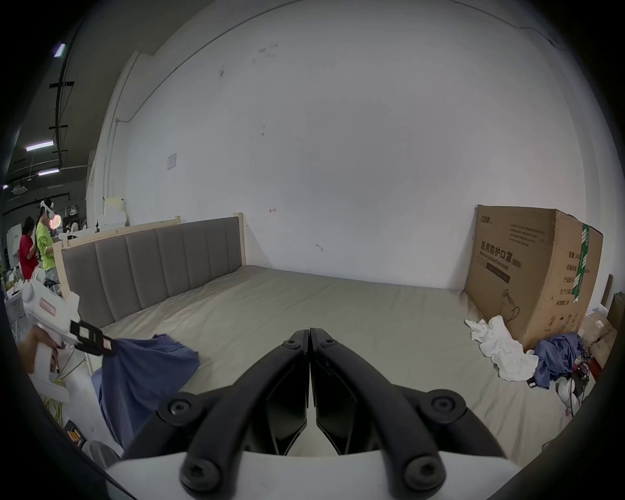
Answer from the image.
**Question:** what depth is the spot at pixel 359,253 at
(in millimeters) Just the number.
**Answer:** 1048

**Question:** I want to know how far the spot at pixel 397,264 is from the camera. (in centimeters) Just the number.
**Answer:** 98

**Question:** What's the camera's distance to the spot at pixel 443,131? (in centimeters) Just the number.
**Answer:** 71

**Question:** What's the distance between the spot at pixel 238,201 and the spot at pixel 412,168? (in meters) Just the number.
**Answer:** 1.18

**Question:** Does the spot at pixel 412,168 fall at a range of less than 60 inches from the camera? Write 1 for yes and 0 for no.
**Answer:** 1

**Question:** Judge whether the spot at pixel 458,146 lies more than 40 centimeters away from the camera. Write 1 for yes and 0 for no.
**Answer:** 1

